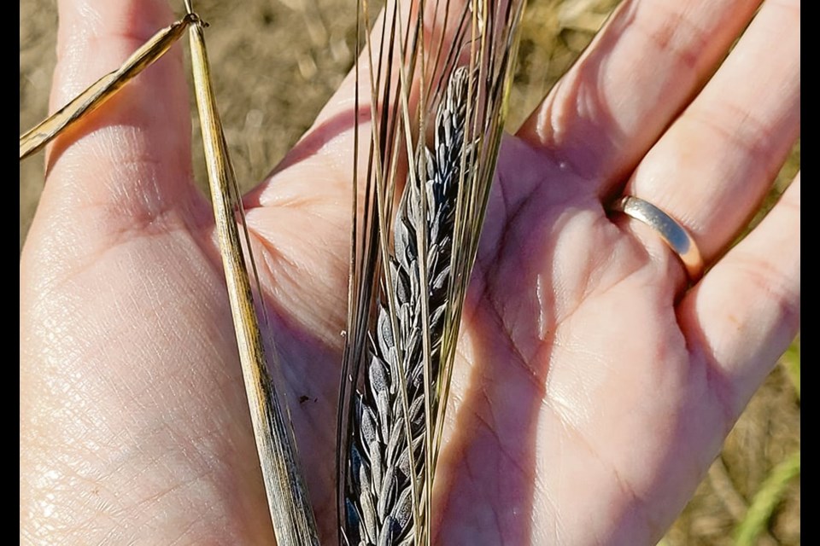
**Question:** The length of the gold wedding ring at pixel x=664, y=232 is what?
**Answer:** Approx. 2.1 cm

**Question:** Please tell me the depth of the dried leaf sheath at pixel x=102, y=89 as seen from the camera.
**Answer:** Approx. 20.3 cm

